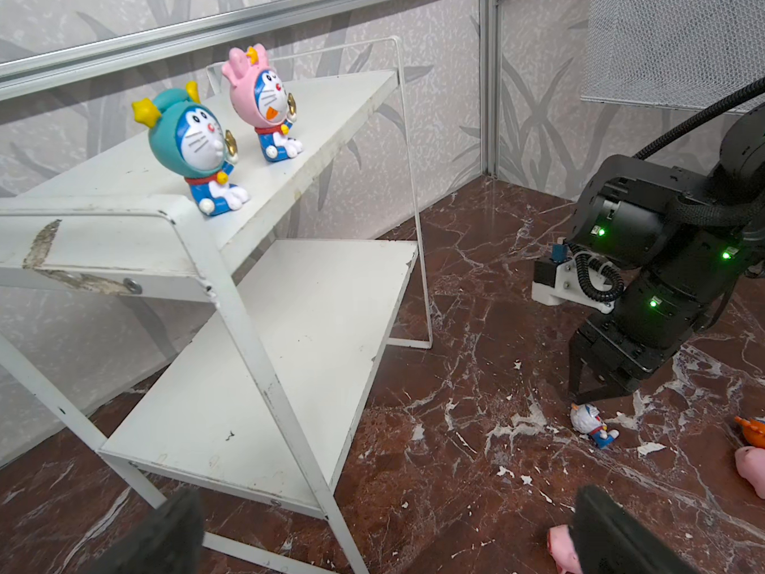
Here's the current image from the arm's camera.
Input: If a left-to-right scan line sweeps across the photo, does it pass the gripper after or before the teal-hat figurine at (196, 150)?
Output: after
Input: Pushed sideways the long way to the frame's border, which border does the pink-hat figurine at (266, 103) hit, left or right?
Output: right
